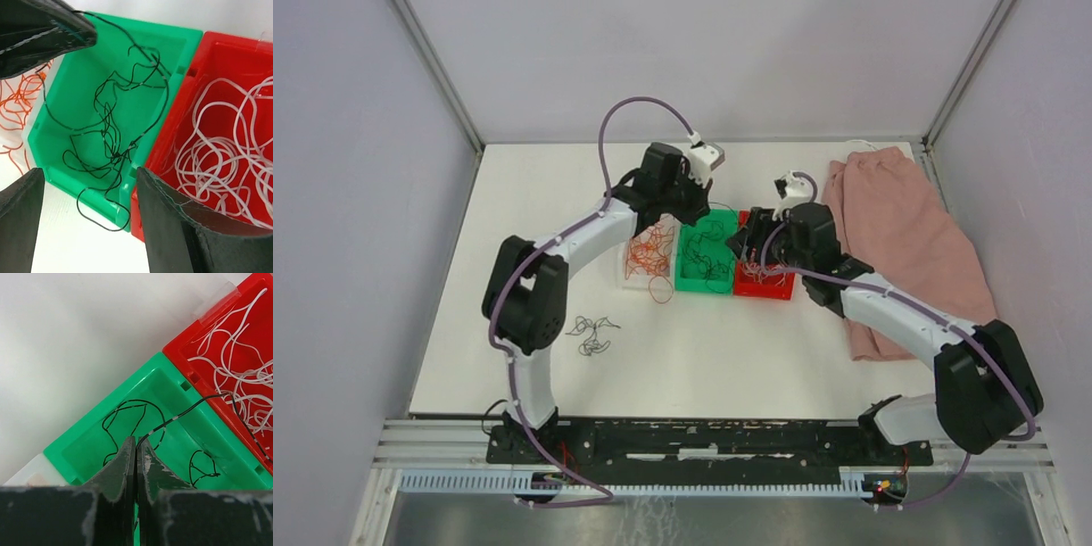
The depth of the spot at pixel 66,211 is 32 cm.
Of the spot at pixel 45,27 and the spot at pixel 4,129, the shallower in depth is the spot at pixel 45,27.
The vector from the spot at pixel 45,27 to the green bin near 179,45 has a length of 11 cm.
